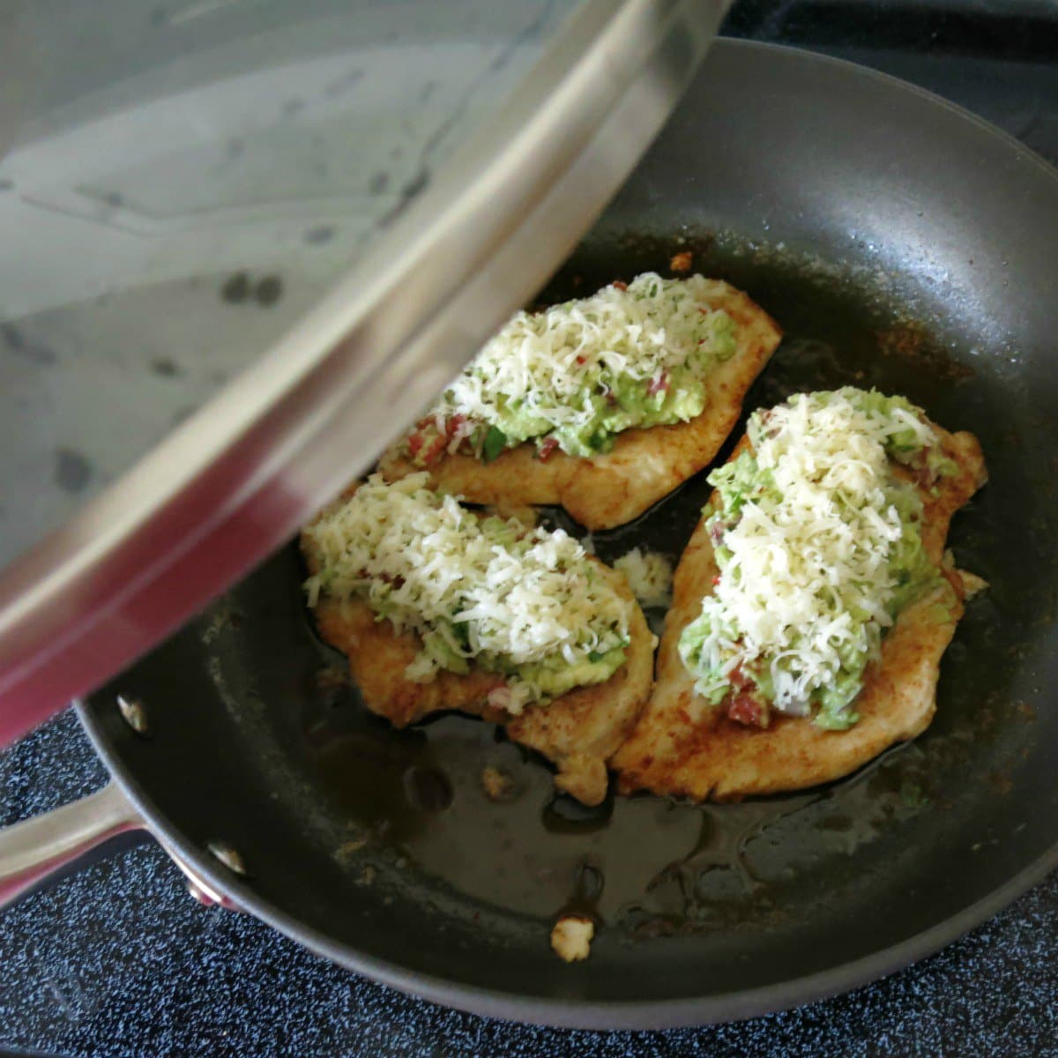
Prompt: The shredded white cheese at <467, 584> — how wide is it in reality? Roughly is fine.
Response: About 2 inches.

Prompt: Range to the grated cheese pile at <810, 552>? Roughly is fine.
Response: About 17 inches.

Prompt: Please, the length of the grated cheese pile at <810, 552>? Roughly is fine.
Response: About 3 inches.

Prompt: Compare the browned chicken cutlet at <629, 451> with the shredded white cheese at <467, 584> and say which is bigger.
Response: The browned chicken cutlet.

